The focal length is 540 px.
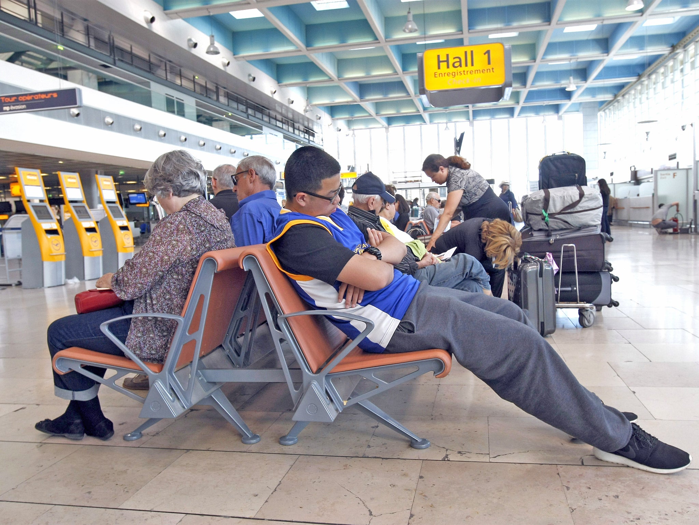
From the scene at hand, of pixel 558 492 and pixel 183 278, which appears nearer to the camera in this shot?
pixel 558 492

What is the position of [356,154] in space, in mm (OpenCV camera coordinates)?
(410, -6323, 31562)

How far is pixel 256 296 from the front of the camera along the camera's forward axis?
8.63 feet

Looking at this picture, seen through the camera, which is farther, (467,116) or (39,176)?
(467,116)

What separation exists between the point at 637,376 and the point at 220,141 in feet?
54.8

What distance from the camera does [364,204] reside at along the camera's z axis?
3434mm

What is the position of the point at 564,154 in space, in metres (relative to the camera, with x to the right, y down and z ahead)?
(2.11, -1.06, 5.29)

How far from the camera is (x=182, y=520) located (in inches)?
70.2

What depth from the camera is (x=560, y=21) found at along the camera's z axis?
47.8 feet

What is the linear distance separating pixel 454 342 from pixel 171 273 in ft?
3.96

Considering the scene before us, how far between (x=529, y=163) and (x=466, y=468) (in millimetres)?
29266

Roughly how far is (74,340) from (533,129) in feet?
97.5

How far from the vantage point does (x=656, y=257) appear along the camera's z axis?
934 cm

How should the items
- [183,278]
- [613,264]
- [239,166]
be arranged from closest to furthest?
1. [183,278]
2. [239,166]
3. [613,264]

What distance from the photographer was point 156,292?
229cm

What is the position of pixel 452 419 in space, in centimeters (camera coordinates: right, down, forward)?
(48, 74, 255)

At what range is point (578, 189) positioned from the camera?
4.62 m

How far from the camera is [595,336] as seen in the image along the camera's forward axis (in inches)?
161

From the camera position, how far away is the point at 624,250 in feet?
36.2

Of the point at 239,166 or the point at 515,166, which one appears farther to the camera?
the point at 515,166

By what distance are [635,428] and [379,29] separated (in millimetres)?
14446

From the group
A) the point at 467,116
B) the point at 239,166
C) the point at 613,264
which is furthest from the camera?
the point at 467,116

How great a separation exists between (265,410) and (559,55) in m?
18.6
